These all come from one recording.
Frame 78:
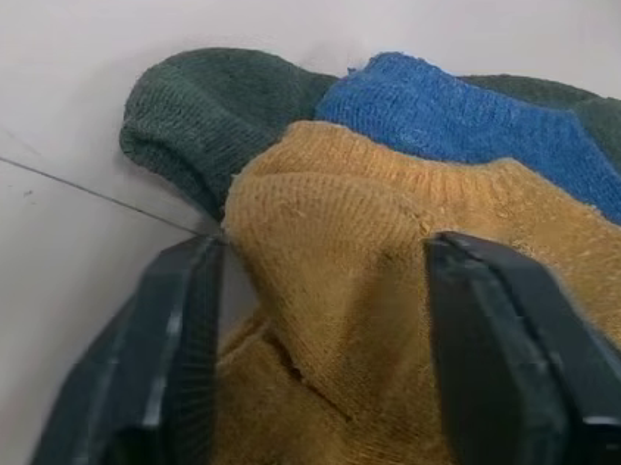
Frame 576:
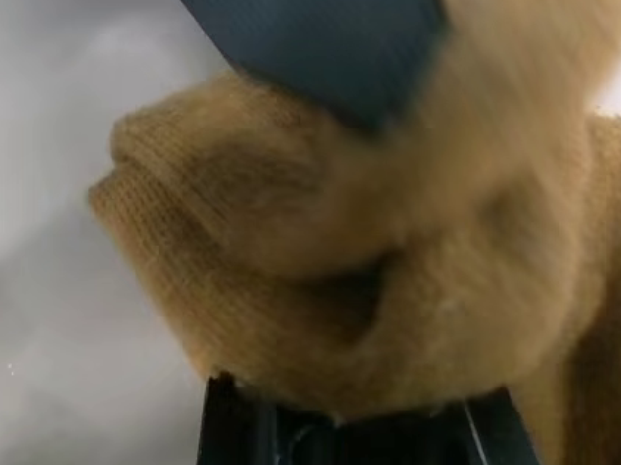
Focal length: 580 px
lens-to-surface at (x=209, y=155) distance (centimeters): 7
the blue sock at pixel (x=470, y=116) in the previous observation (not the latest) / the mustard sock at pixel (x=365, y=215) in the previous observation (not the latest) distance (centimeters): 7
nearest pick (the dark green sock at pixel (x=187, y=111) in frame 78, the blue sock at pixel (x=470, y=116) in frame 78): dark green sock
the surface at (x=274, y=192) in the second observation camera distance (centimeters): 7
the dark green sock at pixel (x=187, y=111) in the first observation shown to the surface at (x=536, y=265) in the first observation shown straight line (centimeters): 9
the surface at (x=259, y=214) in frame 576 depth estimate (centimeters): 7
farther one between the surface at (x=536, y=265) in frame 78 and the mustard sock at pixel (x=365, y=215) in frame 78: mustard sock at pixel (x=365, y=215) in frame 78
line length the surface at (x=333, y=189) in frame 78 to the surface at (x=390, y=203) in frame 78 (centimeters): 1
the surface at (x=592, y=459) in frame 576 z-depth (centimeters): 8
